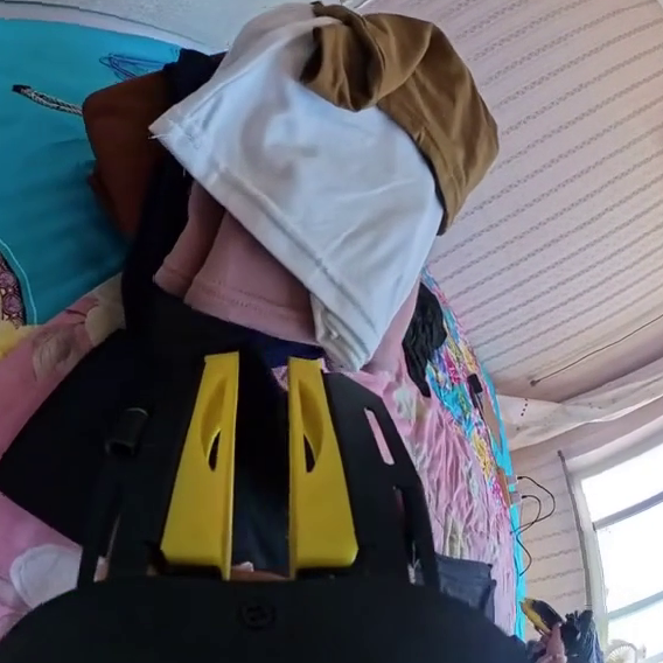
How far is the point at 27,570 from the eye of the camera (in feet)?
0.378

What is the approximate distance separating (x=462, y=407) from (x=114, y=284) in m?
1.323

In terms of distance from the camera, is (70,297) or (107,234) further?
(107,234)

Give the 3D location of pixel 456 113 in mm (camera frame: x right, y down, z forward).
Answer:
(143, -232, 305)

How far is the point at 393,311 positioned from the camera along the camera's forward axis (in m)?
0.285

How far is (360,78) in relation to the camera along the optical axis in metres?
0.203

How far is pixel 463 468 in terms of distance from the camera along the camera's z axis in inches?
36.71

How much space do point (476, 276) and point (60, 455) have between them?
2339mm

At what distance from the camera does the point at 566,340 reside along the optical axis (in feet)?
7.229

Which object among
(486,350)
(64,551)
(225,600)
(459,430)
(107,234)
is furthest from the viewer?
(486,350)

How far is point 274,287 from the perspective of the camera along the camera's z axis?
0.758ft

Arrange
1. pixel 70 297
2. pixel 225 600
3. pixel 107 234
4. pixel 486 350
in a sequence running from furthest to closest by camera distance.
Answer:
pixel 486 350 → pixel 107 234 → pixel 70 297 → pixel 225 600

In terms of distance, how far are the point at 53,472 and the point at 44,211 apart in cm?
27.4

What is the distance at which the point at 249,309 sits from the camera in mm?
227

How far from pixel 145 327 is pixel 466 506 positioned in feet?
3.224

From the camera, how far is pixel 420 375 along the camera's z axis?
0.945 m

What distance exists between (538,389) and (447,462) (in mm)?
2149

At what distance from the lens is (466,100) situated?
314 millimetres

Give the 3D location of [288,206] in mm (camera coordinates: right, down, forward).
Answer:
(-26, -84, 211)

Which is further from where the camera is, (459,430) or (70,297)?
(459,430)

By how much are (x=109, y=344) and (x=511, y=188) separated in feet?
7.303

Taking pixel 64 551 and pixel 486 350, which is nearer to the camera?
pixel 64 551

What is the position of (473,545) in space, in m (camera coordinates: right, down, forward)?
(0.447, 0.611, 0.810)
